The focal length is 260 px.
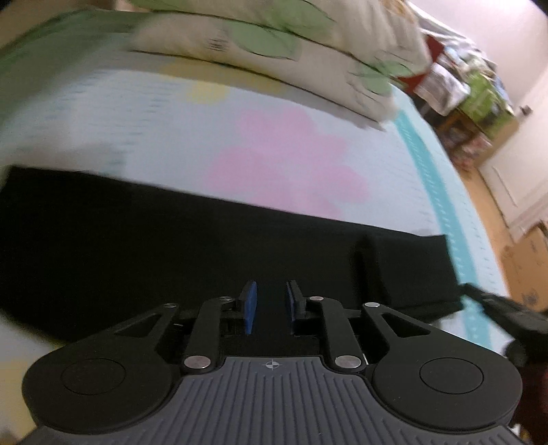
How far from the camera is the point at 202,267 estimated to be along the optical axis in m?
0.21

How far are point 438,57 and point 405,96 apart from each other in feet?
0.83

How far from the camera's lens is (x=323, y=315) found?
0.09 meters

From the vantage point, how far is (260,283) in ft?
0.72

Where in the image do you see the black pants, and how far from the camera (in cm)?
(171, 240), 21.1 cm

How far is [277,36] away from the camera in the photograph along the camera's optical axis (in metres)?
0.37

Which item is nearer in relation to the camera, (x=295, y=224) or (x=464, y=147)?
(x=295, y=224)

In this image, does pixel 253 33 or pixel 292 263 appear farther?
pixel 253 33

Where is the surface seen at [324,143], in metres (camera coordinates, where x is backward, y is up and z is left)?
(-0.379, 0.138, -0.085)

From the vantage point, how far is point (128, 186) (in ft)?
0.73

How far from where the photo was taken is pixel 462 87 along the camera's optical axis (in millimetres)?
1026

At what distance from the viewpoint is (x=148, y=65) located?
346 mm

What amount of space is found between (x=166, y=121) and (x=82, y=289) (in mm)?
230

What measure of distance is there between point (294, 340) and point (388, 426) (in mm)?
172

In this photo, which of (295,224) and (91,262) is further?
(295,224)

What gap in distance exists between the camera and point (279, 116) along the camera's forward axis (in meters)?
0.38

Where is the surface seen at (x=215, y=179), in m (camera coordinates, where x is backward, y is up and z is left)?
(-0.268, 0.056, 0.059)

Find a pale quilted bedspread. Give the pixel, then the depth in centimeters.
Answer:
(137,113), 27.9 centimeters
